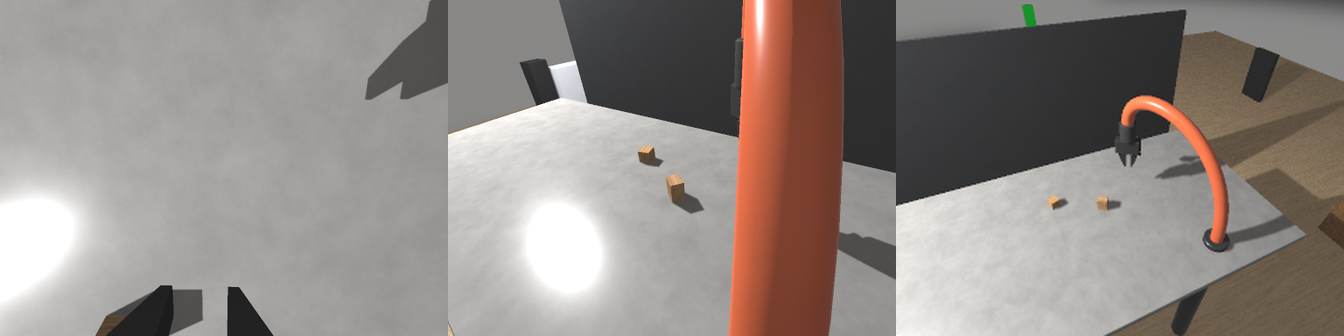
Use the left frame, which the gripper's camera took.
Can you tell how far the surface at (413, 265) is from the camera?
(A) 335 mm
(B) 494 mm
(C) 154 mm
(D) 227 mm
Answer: (D) 227 mm
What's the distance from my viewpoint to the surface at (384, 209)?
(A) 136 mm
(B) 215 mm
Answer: (B) 215 mm
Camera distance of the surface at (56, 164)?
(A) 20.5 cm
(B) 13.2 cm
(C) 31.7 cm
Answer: (A) 20.5 cm
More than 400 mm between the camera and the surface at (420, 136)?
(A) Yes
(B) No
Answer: (B) No
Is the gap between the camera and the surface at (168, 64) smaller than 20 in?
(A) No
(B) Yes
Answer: (B) Yes
